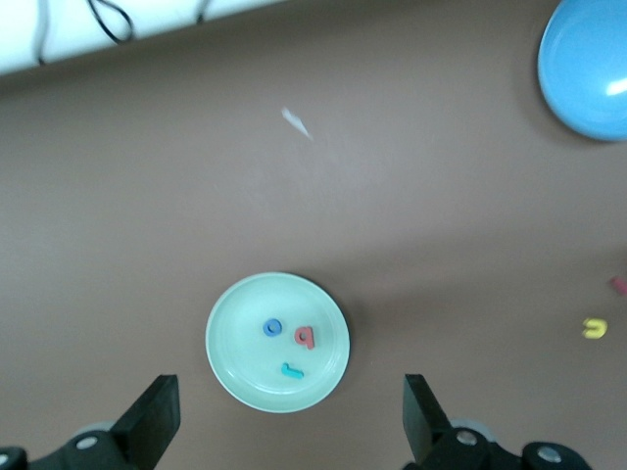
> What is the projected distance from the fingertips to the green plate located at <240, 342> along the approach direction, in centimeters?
36.3 centimeters.
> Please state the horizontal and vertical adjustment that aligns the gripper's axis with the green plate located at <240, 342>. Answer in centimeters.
Left by 9.8 centimeters; down by 11.5 centimeters.
